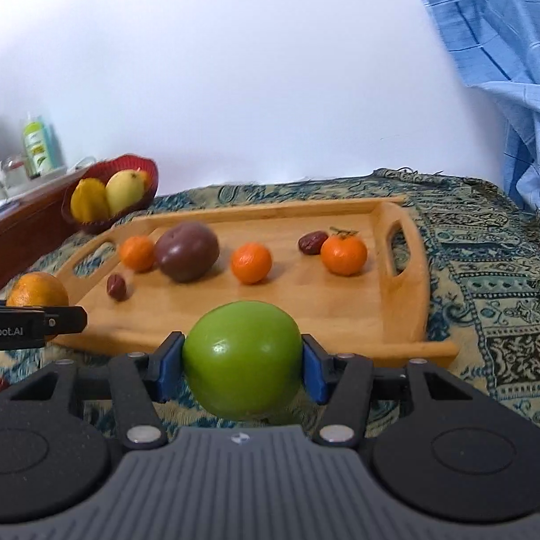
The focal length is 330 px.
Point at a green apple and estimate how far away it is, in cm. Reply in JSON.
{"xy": [242, 358], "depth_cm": 11.1}
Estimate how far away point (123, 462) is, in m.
0.048
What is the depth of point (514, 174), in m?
0.493
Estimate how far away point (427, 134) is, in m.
0.587
